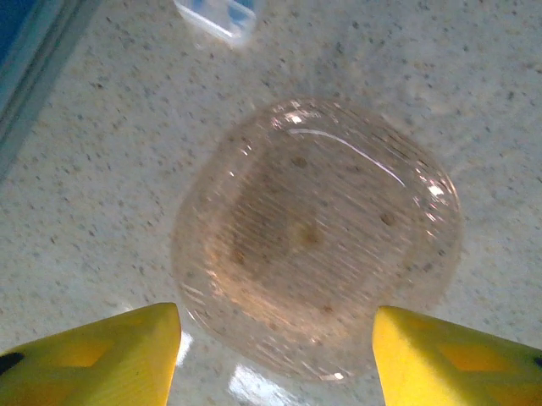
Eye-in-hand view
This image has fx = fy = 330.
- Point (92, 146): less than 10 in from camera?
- yes
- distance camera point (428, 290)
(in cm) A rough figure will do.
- 20 cm
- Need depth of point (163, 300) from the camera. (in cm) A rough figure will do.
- 19 cm
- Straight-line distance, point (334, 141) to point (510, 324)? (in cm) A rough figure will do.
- 16 cm
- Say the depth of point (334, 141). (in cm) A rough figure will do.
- 19 cm
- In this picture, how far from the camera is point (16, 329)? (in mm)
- 192 mm
